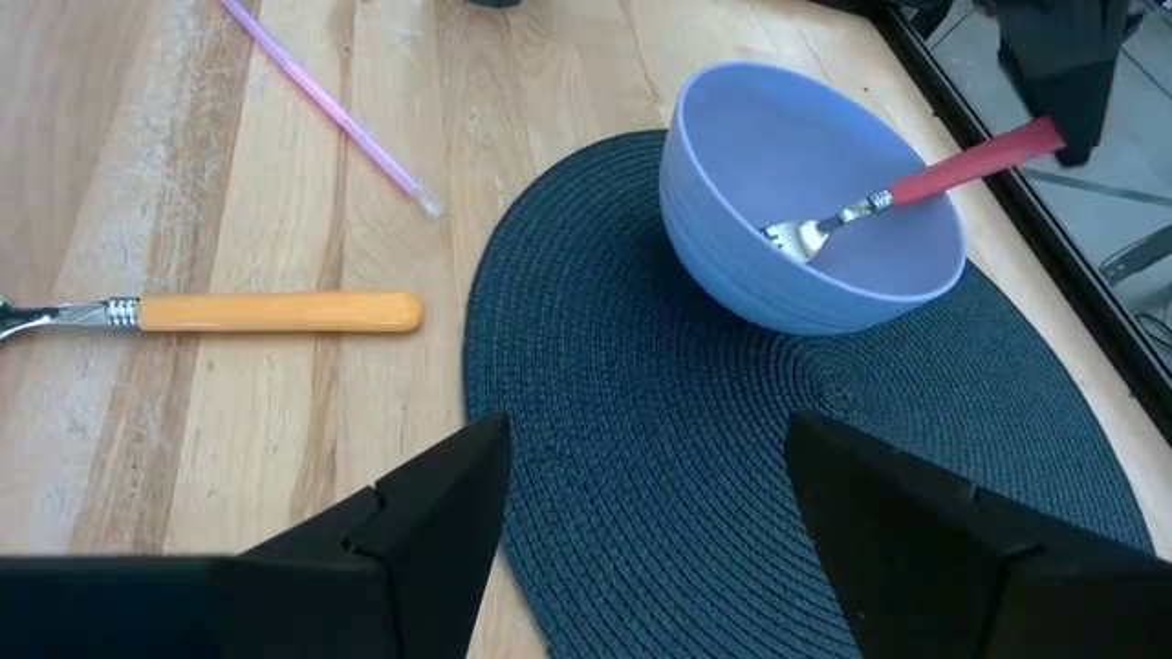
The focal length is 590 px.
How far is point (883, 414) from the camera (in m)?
0.30
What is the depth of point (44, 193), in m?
0.22
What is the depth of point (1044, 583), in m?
0.05
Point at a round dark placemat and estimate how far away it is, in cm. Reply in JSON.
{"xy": [649, 390], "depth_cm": 26.4}
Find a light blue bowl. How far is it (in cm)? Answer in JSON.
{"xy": [779, 149], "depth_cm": 32.2}
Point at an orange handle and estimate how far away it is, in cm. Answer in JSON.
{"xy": [363, 310], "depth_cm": 23.1}
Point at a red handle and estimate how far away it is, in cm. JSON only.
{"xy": [1031, 140], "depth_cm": 26.2}
